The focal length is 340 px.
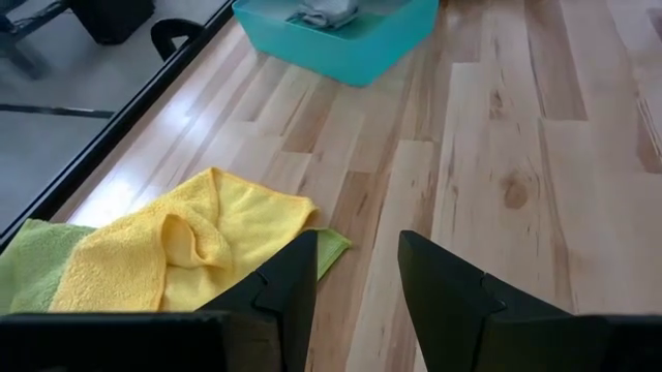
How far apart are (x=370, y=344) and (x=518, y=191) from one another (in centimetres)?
18.0

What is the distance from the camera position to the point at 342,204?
31.4 centimetres

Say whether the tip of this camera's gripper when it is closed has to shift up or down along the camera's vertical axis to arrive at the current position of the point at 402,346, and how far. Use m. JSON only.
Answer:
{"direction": "down", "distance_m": 0.089}

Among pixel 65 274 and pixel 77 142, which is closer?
pixel 65 274

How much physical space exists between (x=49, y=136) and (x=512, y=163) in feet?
8.744

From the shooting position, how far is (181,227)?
0.294 m

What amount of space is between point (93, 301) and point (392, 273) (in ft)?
0.789

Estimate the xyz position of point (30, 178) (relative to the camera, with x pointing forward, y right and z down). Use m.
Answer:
(1.856, -1.695, -0.060)

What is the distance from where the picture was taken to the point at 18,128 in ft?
7.252

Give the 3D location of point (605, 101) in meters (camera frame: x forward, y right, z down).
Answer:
(0.336, 0.276, -0.089)

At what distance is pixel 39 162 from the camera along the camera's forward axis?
1934 millimetres

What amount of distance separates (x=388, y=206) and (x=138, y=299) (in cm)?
22.0

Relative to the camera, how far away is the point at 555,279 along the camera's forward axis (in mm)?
238

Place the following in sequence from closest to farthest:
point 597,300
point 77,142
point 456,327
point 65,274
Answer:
point 456,327
point 597,300
point 65,274
point 77,142

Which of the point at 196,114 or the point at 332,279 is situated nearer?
the point at 332,279

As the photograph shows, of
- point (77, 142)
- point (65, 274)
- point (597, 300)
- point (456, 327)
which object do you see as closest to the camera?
point (456, 327)

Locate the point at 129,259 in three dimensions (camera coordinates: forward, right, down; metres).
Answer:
(0.277, -0.170, 0.059)

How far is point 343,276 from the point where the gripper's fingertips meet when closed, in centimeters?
16.6

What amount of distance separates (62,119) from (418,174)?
269.7 cm

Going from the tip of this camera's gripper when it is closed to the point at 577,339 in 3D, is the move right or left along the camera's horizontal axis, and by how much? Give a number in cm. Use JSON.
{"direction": "right", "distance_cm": 1.9}

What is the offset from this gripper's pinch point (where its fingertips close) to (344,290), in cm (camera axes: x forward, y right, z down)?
(15.1, -0.1, 6.0)

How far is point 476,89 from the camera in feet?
1.257

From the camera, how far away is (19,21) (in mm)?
2733

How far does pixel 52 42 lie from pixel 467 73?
13.237ft

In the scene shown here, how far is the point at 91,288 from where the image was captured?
0.273m

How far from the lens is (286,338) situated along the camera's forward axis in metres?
0.061

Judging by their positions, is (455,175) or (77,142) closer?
(455,175)
